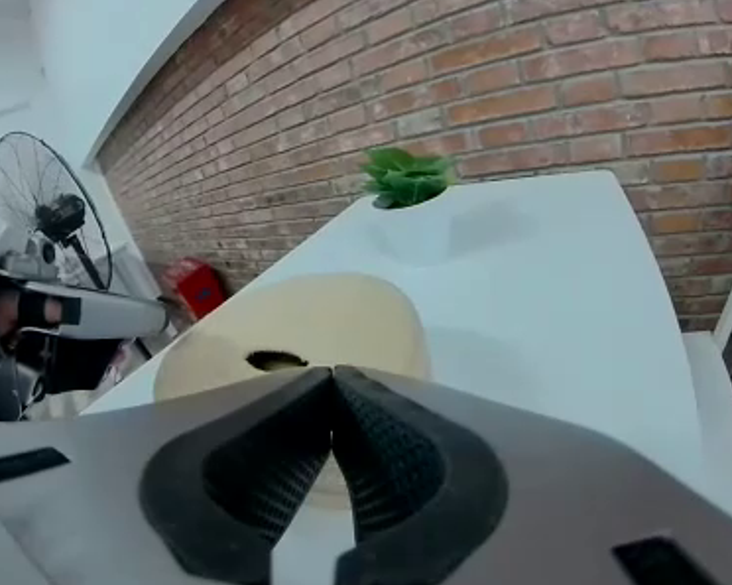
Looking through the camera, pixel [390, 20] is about 47.6 centimetres away.
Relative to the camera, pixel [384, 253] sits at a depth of 49.2 centimetres.
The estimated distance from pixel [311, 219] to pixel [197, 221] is 79.1 centimetres.
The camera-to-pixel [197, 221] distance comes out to 133.9 centimetres.
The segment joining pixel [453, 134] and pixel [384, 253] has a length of 34.0 centimetres.
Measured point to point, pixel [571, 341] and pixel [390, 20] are 67.5 centimetres apart.
